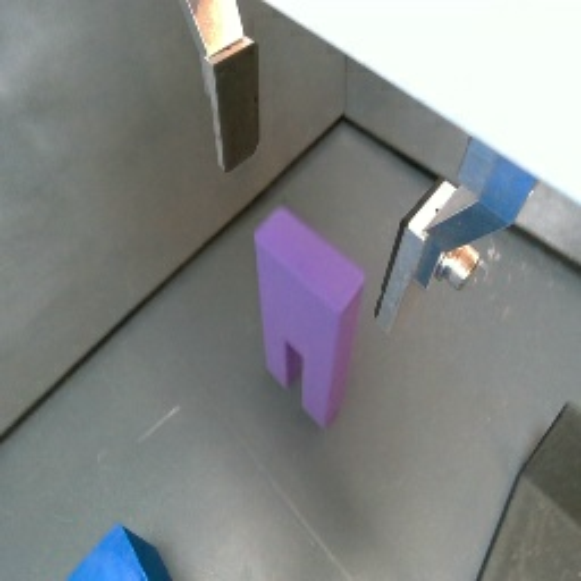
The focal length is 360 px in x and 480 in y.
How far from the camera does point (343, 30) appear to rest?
8.0cm

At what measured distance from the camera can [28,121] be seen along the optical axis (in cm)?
22.9

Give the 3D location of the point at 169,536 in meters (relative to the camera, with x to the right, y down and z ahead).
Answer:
(-0.066, 0.105, 0.203)

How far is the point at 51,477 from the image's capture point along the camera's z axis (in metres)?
0.219

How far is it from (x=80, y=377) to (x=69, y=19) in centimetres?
18.5

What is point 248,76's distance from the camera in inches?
6.05

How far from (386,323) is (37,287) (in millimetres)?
225

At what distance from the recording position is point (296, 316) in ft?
0.589

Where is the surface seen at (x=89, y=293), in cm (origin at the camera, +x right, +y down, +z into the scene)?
(-13.8, 0.0, 25.0)

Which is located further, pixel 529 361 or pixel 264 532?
pixel 529 361

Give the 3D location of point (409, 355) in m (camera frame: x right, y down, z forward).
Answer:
(0.090, 0.033, 0.252)

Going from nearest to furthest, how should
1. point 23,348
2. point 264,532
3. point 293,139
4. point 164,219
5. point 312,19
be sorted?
point 312,19 < point 264,532 < point 23,348 < point 164,219 < point 293,139

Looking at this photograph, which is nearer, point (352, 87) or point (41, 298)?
point (41, 298)

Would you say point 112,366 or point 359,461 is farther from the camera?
point 112,366

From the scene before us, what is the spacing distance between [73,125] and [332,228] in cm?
20.4

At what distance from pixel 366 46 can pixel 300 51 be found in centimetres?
29.8

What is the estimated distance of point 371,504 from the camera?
0.208m

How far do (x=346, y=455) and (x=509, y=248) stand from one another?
197 millimetres

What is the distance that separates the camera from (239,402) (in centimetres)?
23.9

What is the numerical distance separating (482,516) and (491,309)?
0.383 ft

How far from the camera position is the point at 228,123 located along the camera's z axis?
0.536 feet

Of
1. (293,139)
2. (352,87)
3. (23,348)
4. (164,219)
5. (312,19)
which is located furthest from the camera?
(352,87)

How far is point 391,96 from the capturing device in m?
0.349
